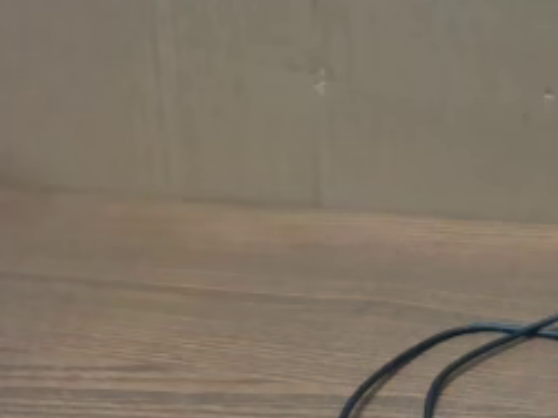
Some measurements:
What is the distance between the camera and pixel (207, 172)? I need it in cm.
It's 69.4 cm away.
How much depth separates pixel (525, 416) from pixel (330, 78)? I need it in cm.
Estimated 24.4 cm.
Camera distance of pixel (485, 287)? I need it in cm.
Depth: 51.3 cm.
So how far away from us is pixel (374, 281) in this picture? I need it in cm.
53.3 cm or so.
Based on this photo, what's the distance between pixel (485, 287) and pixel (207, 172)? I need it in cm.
About 29.6 cm, straight-line.
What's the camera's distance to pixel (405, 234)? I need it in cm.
Maybe 60.2 cm.
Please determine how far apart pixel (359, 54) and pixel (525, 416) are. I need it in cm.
Looks like 34.1 cm.
